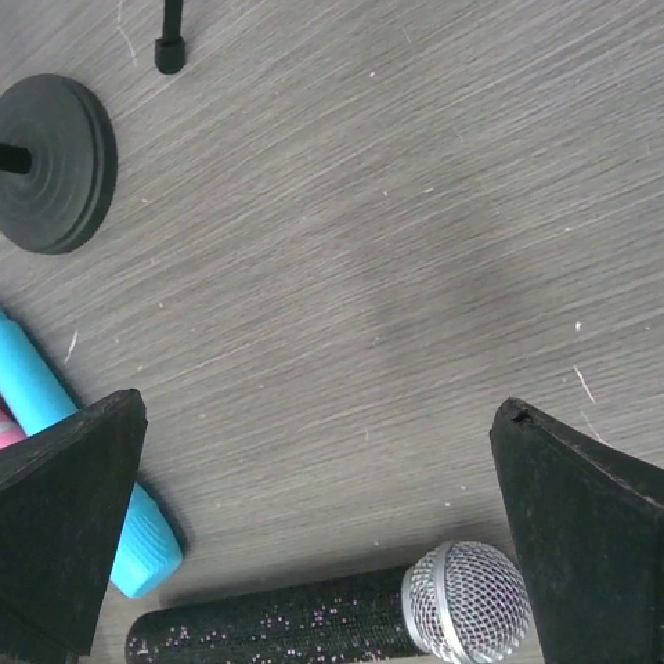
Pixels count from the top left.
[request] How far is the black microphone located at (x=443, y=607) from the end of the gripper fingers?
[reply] roughly 0.135 meters
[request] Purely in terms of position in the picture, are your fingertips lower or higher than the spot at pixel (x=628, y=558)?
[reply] higher
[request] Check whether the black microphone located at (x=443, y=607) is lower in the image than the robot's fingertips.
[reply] yes
